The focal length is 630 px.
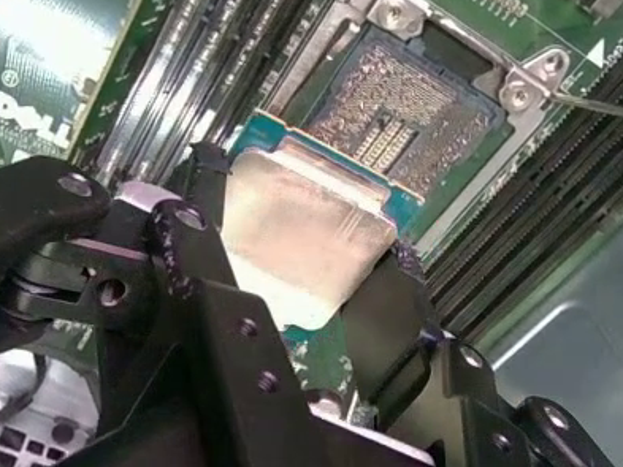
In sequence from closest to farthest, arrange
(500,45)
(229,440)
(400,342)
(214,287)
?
(229,440)
(214,287)
(400,342)
(500,45)

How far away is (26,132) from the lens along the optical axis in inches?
7.73

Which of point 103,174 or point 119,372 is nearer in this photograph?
point 119,372

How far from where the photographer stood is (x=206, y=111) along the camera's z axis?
0.194 meters

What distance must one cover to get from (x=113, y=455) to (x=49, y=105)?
155 millimetres

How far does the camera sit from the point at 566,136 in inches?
8.04

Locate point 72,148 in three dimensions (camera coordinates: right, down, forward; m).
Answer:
(-0.064, -0.023, 0.164)

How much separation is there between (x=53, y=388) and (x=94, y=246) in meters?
0.208

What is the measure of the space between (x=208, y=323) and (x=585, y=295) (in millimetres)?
186

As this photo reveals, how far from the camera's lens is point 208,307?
85 millimetres

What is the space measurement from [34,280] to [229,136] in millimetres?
114

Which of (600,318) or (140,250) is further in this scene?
(600,318)

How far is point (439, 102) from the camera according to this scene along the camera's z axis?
0.641 feet

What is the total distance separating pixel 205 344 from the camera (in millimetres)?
79

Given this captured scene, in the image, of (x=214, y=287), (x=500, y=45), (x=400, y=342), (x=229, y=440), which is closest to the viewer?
(x=229, y=440)

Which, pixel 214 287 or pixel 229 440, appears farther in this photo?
pixel 214 287

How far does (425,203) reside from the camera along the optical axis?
0.216 m

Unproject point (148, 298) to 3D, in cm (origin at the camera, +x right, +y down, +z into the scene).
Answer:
(-2.8, 1.1, 10.4)

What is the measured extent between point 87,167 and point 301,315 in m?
0.086

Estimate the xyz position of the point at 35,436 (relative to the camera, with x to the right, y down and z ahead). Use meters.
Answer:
(-0.130, 0.096, 0.282)

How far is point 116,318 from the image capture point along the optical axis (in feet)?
0.337

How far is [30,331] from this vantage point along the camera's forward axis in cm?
9.3

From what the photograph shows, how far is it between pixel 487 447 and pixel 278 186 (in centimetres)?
7.1
